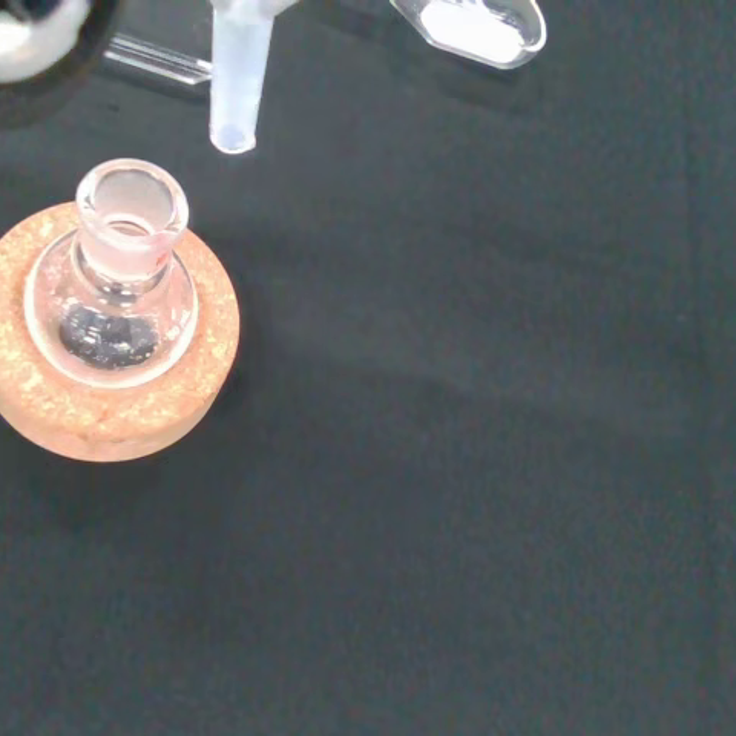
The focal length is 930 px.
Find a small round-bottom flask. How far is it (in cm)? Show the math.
Pixel: (111, 298)
Opposite edges: (29, 273), (187, 273)
Size in the image = 187 - 29 = 158 px
Actual size: about 4.5 cm
Distance from the camera = focal length * actual size / size in the image = 930 * 4.5 / 158 = 26.5 cm
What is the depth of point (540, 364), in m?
0.361
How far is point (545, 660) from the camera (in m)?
0.320
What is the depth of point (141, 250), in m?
0.233
